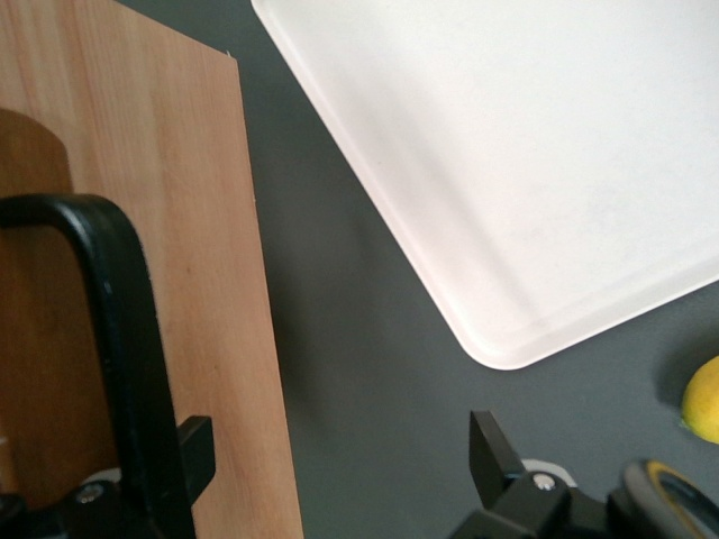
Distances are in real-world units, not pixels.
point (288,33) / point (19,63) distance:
271 mm
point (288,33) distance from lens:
349 mm
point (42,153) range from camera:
120 mm
